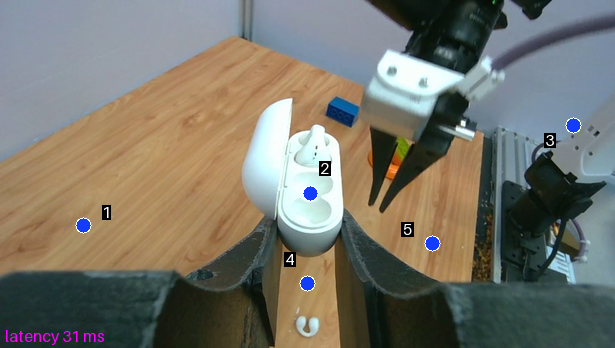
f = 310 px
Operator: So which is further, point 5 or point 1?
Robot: point 5
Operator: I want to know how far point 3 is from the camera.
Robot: 0.713m
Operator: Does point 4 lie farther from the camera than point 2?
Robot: yes
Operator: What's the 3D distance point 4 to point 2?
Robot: 0.332m
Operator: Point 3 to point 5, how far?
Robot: 0.512m
